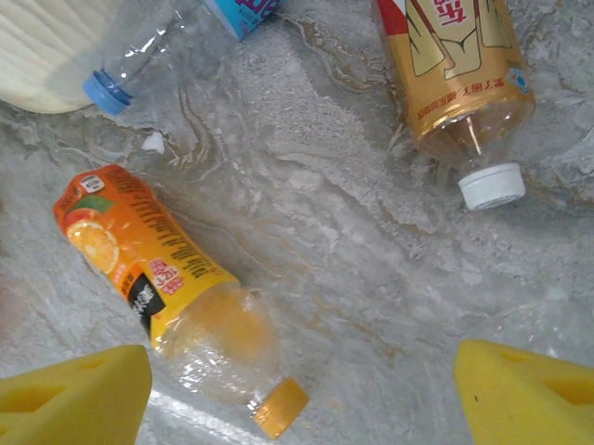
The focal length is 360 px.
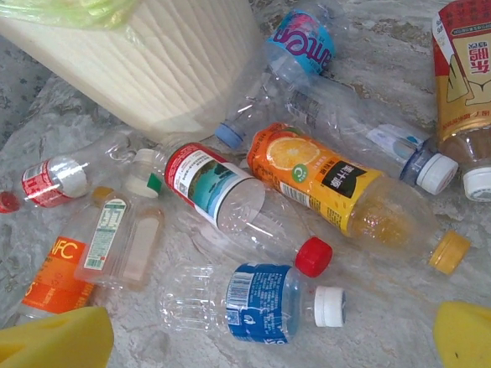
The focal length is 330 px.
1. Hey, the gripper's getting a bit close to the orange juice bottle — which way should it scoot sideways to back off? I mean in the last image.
left
